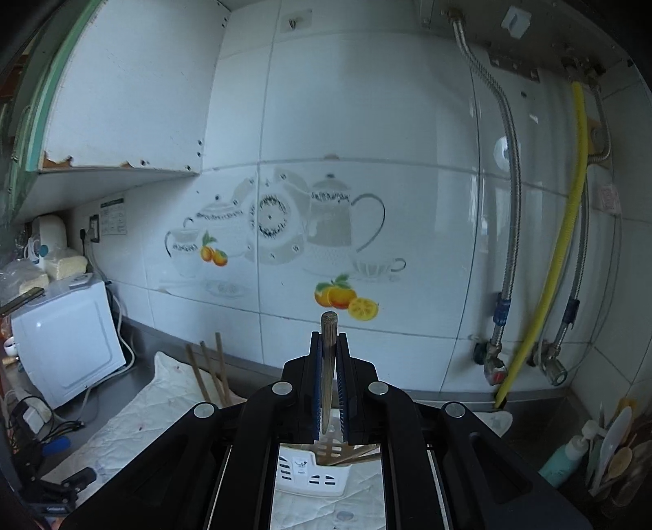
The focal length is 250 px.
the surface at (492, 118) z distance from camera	0.251 m
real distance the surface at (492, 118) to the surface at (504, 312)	0.284 m
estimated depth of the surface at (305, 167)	0.343 m
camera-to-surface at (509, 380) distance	0.320 m
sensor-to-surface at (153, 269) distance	0.477 m
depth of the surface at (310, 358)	0.097 m
